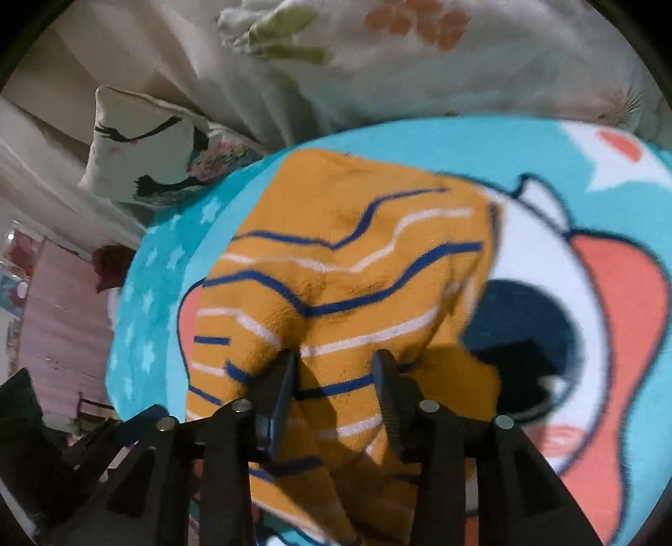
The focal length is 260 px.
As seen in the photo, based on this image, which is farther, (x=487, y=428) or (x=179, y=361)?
(x=179, y=361)

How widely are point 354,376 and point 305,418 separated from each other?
0.030m

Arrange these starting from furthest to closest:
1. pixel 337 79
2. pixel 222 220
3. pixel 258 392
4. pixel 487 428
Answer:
pixel 222 220 → pixel 337 79 → pixel 258 392 → pixel 487 428

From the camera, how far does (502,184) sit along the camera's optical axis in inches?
6.32

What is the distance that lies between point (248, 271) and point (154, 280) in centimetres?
39.8

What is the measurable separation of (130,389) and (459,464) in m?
0.520

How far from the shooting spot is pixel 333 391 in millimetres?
109

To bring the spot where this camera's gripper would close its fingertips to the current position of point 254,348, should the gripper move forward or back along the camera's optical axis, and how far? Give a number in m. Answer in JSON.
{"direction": "back", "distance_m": 0.022}

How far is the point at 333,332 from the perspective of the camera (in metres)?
0.118

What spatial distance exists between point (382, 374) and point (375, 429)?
0.031 m

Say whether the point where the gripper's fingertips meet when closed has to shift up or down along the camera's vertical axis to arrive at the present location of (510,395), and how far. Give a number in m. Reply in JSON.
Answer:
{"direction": "down", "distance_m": 0.027}

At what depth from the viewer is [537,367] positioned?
0.112m

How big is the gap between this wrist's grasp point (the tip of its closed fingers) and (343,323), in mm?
23

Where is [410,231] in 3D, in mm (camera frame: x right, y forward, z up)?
(38, 119, 27)

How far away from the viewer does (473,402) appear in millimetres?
105

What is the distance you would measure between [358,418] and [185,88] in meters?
0.453

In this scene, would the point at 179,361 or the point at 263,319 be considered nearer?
the point at 263,319

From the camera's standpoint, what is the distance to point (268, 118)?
332 millimetres

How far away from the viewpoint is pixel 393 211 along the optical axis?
0.127 meters

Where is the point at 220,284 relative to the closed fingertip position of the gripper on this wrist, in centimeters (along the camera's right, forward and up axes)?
(-7.5, 3.0, 3.9)

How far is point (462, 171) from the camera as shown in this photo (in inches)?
7.16

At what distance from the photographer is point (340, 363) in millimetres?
112

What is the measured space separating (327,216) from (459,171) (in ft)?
0.420

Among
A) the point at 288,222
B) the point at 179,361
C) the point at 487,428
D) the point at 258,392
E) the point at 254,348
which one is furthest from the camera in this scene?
the point at 179,361

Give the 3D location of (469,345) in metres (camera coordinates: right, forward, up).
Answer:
(0.084, 0.139, -0.035)

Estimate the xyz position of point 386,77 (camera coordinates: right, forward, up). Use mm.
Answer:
(53, 187, 206)

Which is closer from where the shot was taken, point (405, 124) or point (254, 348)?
point (254, 348)
